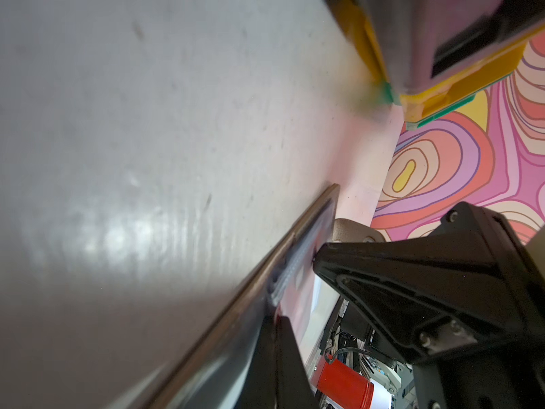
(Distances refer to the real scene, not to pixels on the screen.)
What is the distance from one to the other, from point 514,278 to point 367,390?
79.9 centimetres

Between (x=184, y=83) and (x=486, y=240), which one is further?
(x=486, y=240)

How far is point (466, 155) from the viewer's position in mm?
583

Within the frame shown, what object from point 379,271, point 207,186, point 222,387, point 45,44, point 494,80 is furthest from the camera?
point 494,80

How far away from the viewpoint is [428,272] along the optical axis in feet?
0.349

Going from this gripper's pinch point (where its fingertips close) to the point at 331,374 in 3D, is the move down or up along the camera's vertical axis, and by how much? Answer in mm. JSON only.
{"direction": "down", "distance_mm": 463}

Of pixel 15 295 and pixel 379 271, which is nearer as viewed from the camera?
pixel 15 295

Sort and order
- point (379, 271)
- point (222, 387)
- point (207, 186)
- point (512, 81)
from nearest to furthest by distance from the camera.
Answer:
point (207, 186) → point (222, 387) → point (379, 271) → point (512, 81)

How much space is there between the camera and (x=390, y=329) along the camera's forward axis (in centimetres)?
13.0

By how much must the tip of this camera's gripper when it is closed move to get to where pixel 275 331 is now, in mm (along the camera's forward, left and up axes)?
(-11, -1, 7)

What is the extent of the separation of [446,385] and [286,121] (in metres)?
0.144

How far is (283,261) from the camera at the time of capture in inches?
4.04

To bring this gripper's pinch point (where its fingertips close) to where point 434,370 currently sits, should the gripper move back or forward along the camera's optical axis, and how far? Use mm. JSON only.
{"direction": "forward", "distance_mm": 26}

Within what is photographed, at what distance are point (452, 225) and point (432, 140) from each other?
1.970 feet

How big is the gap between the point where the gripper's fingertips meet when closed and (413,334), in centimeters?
8.4

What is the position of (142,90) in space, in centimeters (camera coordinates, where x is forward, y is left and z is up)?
(3.4, 1.9, 1.6)

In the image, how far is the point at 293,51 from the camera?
2.36 inches

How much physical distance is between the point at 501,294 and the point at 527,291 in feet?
0.044

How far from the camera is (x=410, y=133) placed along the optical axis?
0.634m

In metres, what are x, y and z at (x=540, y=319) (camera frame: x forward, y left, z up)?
(0.092, -0.109, -0.044)

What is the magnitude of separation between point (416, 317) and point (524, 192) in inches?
26.43

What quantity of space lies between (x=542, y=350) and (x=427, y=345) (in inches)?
1.62

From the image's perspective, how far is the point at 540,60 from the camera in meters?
0.490

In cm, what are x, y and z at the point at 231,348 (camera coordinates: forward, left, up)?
(8.1, 1.4, -4.7)

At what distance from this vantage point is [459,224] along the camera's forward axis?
133 millimetres

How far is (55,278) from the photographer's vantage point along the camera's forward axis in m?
0.032

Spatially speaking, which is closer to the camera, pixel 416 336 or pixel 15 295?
pixel 15 295
